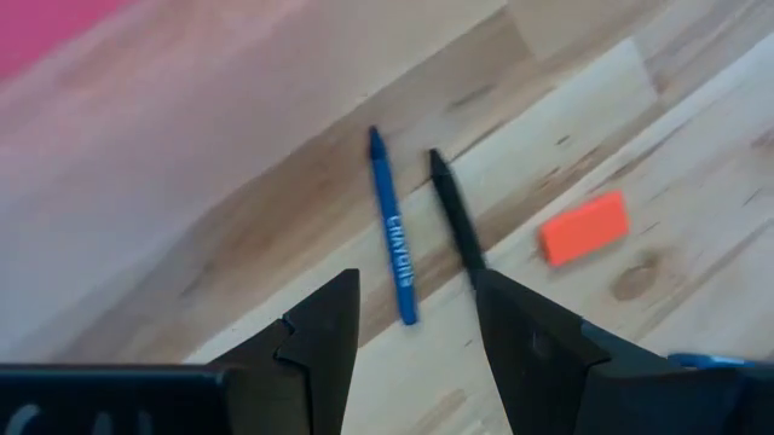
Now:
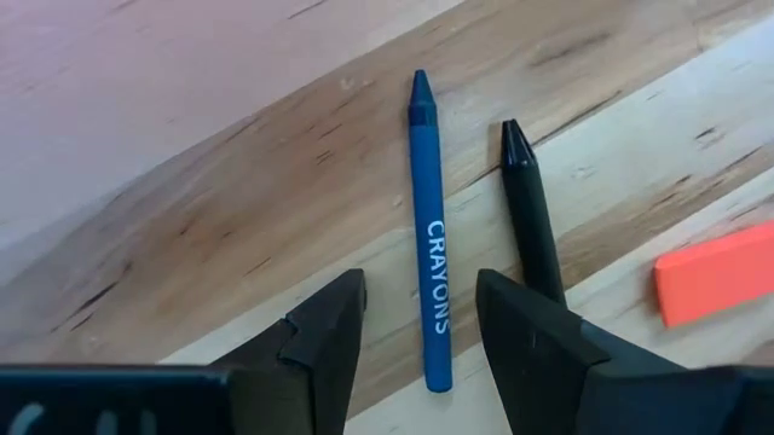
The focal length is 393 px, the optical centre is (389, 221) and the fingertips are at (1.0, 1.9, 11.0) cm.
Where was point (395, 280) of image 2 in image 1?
[373, 255]
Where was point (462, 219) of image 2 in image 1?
[412, 212]
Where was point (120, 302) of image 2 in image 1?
[205, 289]
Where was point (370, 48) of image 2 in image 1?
[343, 115]
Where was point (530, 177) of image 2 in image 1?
[451, 182]
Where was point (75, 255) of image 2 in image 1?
[174, 264]
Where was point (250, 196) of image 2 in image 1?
[279, 214]
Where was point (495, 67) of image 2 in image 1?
[422, 116]
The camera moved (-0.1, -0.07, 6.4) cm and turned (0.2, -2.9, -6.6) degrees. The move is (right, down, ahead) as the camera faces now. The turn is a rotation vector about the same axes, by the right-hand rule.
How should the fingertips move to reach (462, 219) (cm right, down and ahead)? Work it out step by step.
In image 1: (412, 212)
Lens distortion: small
Corrected for the turn = (412, 212) rotated by (-0.2, 2.9, 6.6) degrees = (433, 217)
Parallax in x = 433 - 462 = -29 px
Pixels from centre = 433 - 389 = 44 px
Depth = (focal length × move right - pixels from centre × move ahead) / parallax = (393 × (-0.1) - 44 × 6.4) / (-29) = (-39.3 - 281.6) / (-29) = -320.9 / (-29) = 11.1 cm
Right of the camera = (x - centre x) × depth / focal length = (462 - 389) × 11.1 / 393 = 2.1 cm
Down from the camera = (y - centre y) × depth / focal length = (219 - 221) × 11.1 / 393 = -0.1 cm
Offset = (right, down, depth) - fingertips = (2.1, -0.1, 11.1) - (1.0, 1.9, 11.0) = (1.1, -2.0, 0.1) cm
Between the fingers? maybe
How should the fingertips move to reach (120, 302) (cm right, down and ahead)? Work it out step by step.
In image 1: (205, 289)
Lens distortion: small
Corrected for the turn = (205, 289) rotated by (-0.2, 2.9, 6.6) degrees = (222, 269)
Parallax in x = 222 - 120 = 102 px
Pixels from centre = 222 - 389 = -167 px
Depth = (focal length × move right - pixels from centre × move ahead) / parallax = (393 × (-0.1) - (-167) × 6.4) / 102 = (-39.3 - (-1068.8)) / 102 = 1029.5 / 102 = 10.1 cm
Right of the camera = (x - centre x) × depth / focal length = (120 - 389) × 10.1 / 393 = -6.9 cm
Down from the camera = (y - centre y) × depth / focal length = (302 - 221) × 10.1 / 393 = 2.1 cm
Offset = (right, down, depth) - fingertips = (-6.9, 2.1, 10.1) - (1.0, 1.9, 11.0) = (-7.9, 0.2, -0.9) cm
Between the fingers? no
